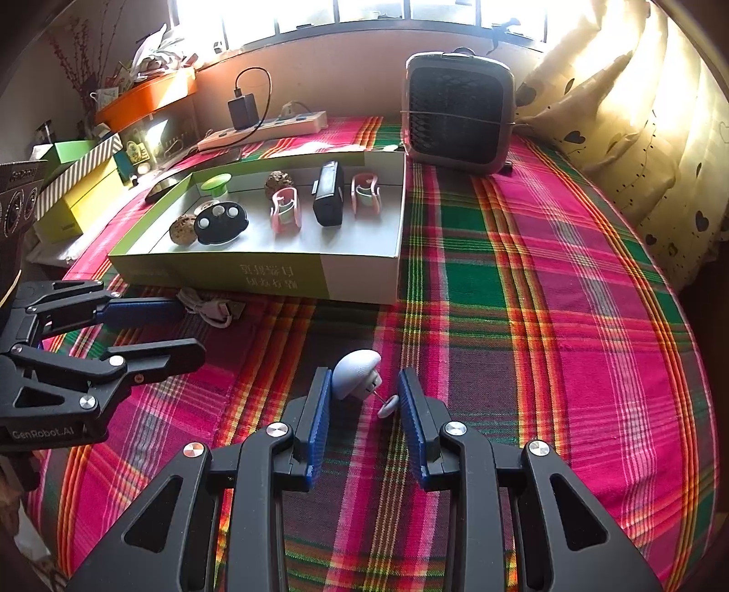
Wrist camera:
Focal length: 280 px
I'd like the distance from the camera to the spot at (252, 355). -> 14.2 centimetres.
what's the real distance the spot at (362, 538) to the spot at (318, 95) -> 66.5 centimetres.
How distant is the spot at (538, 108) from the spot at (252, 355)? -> 55.8 centimetres.
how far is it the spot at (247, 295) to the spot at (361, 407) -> 10.2 centimetres.
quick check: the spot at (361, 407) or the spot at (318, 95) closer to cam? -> The spot at (361, 407).
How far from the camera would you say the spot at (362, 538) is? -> 8.4 centimetres.
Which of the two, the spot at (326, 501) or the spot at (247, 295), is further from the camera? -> The spot at (247, 295).
